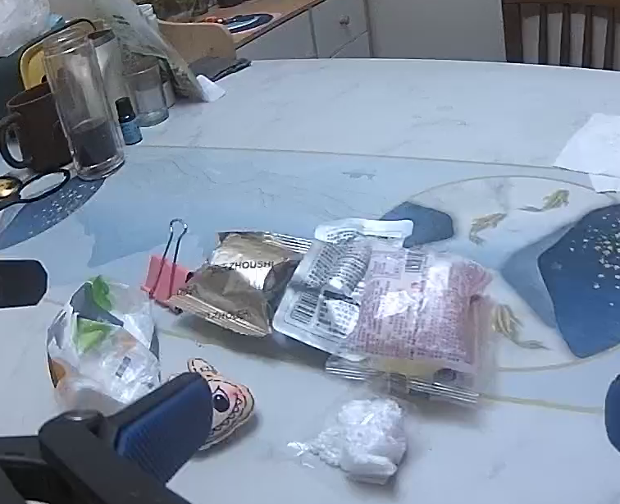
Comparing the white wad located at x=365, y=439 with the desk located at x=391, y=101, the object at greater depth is the desk.
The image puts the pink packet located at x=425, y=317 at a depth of 32.7 cm.
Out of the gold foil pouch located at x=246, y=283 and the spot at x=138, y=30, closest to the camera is the gold foil pouch located at x=246, y=283.
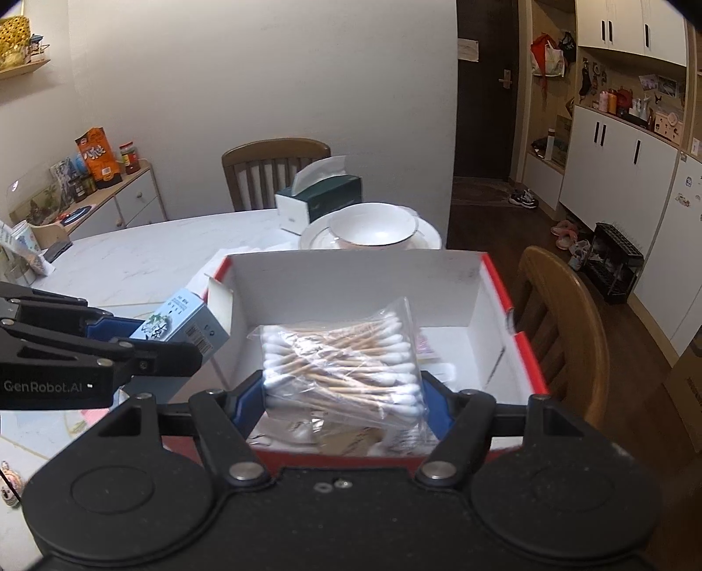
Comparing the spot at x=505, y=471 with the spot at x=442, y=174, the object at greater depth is the spot at x=442, y=174.
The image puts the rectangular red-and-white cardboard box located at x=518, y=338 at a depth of 22.8 cm.
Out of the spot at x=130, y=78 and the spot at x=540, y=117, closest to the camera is the spot at x=130, y=78.
